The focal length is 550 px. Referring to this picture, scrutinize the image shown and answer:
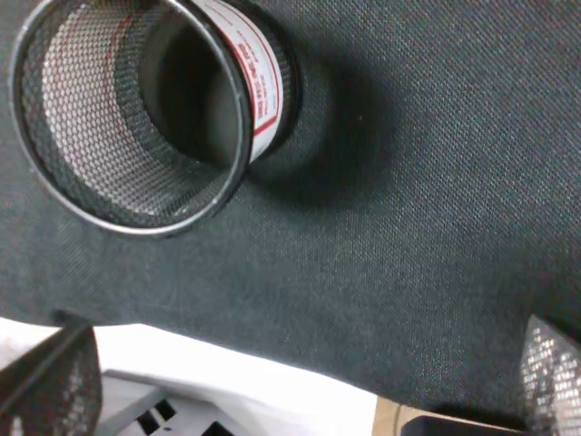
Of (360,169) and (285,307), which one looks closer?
(360,169)

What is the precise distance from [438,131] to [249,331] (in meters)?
0.153

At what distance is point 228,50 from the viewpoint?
0.185 meters

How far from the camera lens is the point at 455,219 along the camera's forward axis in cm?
27.3

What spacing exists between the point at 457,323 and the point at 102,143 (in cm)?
19.6

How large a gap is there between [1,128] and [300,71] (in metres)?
0.172

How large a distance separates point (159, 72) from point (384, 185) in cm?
12.4

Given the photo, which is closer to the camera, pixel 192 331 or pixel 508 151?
pixel 508 151

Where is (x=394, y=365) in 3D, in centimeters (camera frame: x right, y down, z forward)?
(5.6, 8.1, 30.7)

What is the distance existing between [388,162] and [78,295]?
0.202 m

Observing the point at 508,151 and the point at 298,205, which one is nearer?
the point at 508,151

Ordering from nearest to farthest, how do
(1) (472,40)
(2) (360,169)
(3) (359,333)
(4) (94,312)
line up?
(1) (472,40) → (2) (360,169) → (3) (359,333) → (4) (94,312)

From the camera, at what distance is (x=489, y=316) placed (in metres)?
0.286

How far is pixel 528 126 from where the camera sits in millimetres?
253

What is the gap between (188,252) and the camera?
0.312 meters

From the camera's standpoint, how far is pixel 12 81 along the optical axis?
0.643 ft

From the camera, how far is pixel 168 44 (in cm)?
26.8

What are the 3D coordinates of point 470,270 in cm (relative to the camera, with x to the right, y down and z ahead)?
(9.0, 2.6, 28.0)

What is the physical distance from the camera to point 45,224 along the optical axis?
12.82 inches

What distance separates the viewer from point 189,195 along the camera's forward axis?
234 mm

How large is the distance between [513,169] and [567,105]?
0.035m

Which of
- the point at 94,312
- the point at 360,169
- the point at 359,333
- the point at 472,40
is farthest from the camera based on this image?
the point at 94,312

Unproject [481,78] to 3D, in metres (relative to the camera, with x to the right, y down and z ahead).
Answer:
(0.085, -0.063, 0.252)
